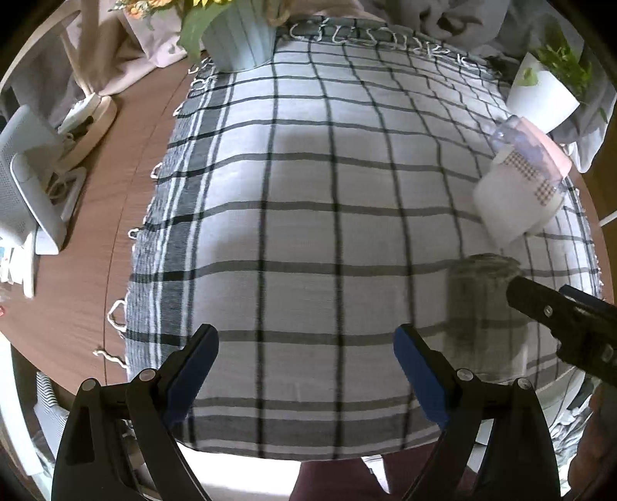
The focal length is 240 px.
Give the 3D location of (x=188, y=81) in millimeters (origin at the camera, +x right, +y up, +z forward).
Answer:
(-192, 295, 269)

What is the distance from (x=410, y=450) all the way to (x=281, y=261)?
19.9cm

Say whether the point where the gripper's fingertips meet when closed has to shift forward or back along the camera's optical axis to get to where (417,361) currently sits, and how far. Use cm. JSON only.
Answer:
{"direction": "back", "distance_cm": 5.0}

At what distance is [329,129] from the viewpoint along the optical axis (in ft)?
0.72

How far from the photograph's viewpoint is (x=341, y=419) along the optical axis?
147 mm

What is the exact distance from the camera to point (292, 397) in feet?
0.50

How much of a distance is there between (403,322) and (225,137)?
0.25 metres

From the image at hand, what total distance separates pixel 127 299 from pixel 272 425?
0.17 m

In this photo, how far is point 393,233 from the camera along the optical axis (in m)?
0.19

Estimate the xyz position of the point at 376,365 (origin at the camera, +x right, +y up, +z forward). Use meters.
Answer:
(0.053, -0.077, 0.159)

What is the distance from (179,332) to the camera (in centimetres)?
16.5

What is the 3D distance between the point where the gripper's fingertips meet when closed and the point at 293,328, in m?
0.04

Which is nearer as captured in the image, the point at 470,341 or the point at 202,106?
the point at 470,341

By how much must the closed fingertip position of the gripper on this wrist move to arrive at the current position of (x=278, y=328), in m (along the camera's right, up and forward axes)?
(-0.020, -0.014, 0.037)

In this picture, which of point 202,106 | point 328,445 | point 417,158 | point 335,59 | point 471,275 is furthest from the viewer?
point 335,59

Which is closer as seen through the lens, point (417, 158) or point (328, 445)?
point (328, 445)

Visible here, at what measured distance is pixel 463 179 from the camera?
0.674 ft

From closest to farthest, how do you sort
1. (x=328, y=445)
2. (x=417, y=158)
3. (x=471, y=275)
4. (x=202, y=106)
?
(x=328, y=445) → (x=471, y=275) → (x=417, y=158) → (x=202, y=106)

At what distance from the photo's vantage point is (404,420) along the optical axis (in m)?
0.14

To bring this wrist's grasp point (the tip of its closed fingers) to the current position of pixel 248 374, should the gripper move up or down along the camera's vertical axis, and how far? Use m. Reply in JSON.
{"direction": "down", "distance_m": 0.049}

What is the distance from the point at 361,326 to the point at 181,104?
1.176 feet

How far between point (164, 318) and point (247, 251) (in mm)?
92

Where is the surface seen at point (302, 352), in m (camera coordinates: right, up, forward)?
(-0.002, -0.066, 0.163)

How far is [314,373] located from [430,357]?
101mm

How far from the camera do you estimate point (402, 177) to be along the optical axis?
0.20 m

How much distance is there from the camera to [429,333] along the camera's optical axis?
164mm

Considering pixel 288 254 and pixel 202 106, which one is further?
pixel 202 106
